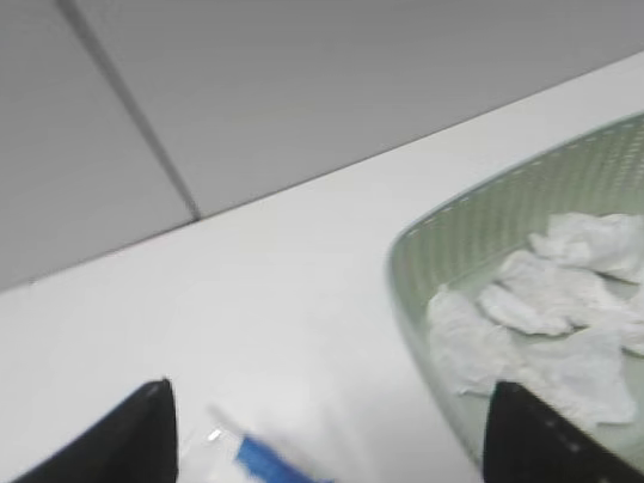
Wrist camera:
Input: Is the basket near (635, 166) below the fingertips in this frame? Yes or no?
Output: no
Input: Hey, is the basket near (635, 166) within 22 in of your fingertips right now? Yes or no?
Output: yes
